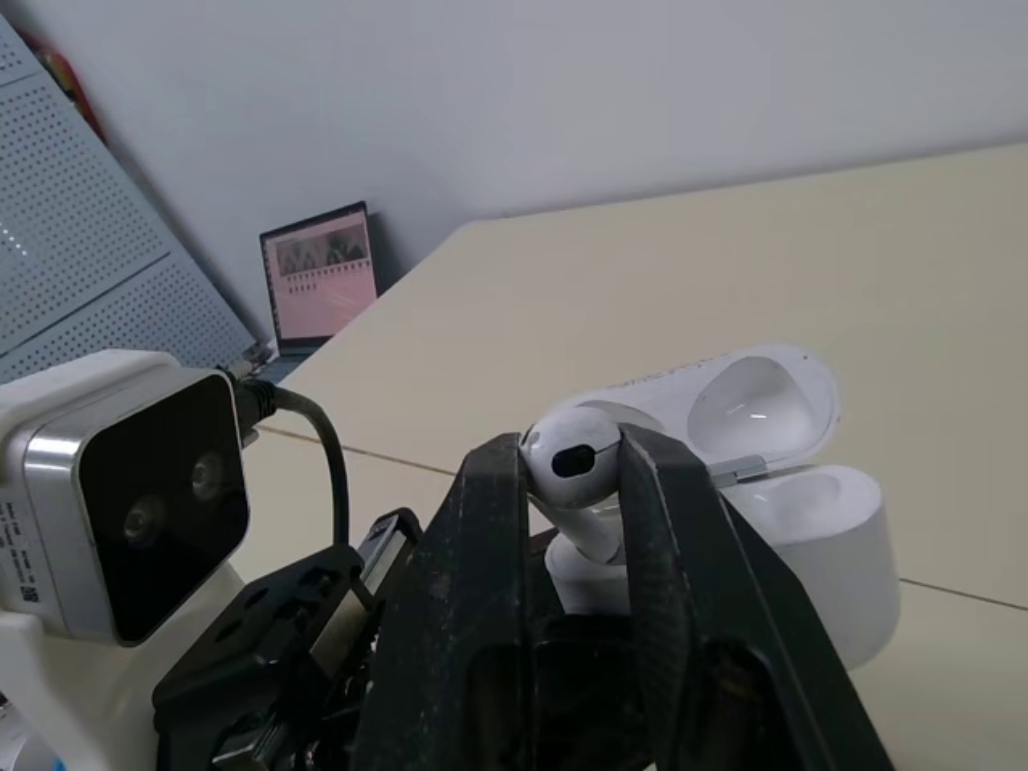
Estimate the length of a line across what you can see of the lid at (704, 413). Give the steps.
True span ≈ 2.0 cm
Edge pixels: (691, 365), (721, 472)
Span in pixels = √((721 - 691)² + (472 - 365)²) = 111 px
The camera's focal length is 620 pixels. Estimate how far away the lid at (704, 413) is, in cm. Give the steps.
Depth = focal length · true span / span in pixels = 620 · 2.0 / 111 = 11.2 cm
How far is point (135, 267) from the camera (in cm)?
113.6
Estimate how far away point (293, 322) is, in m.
1.042
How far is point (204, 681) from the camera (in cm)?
11.3
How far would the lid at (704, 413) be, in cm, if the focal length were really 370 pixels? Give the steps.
Depth = focal length · true span / span in pixels = 370 · 2.0 / 111 = 6.7 cm
